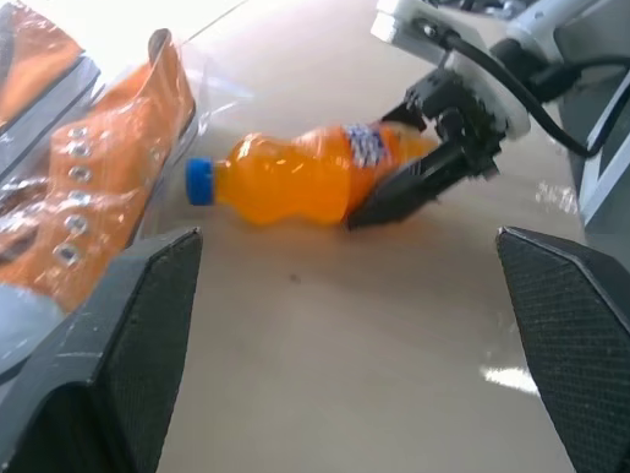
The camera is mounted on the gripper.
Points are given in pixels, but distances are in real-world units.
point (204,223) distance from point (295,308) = 3.2 in
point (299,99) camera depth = 16.1 in
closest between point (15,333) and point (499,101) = point (15,333)
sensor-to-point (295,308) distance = 10.0 in
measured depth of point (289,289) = 10.4 in
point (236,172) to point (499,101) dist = 6.0 in
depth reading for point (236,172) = 10.9 in
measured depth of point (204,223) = 11.4 in
